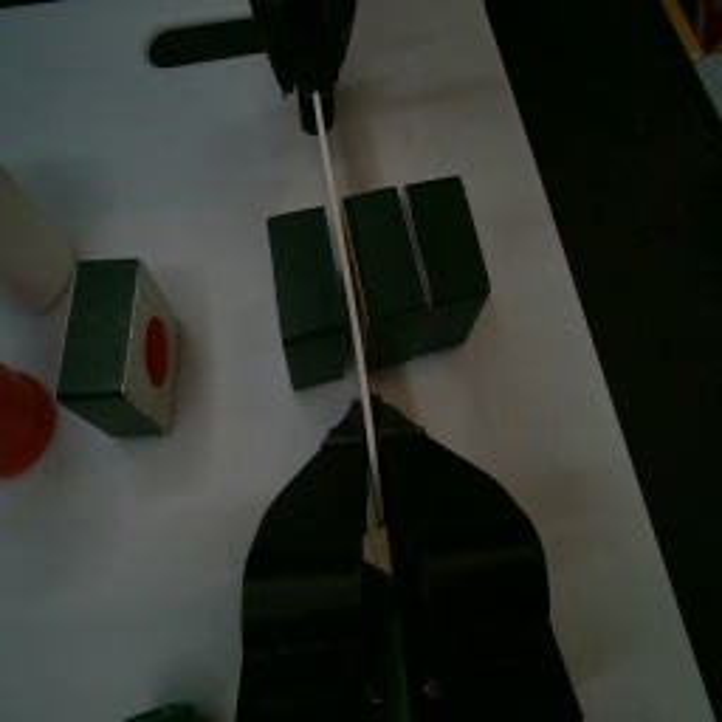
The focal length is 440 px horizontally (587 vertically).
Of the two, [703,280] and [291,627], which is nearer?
[291,627]

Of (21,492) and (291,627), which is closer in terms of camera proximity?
(291,627)

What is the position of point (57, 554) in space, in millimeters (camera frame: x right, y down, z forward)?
(-106, 50, 153)

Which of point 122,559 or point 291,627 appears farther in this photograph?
point 122,559

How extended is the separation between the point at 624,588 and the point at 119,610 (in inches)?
6.96

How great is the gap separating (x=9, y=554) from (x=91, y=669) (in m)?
0.042

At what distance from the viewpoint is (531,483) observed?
0.538ft

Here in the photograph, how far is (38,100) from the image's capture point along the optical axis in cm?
20.2

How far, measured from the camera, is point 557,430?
0.169 m

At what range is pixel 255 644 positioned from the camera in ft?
0.231

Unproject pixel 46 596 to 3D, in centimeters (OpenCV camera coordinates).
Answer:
(-10.8, 6.0, 15.0)

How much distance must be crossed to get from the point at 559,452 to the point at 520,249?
0.214 feet

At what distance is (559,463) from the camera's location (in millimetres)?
166

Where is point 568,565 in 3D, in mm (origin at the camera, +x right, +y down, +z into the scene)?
(74, 54, 158)

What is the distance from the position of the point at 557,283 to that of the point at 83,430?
0.626 ft

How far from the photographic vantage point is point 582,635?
0.501 ft

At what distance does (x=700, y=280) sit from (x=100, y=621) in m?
0.257

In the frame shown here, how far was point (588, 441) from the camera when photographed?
0.169m

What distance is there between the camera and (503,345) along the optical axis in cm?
17.6

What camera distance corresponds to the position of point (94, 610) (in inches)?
5.87

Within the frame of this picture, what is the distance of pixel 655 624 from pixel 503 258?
11.6 cm
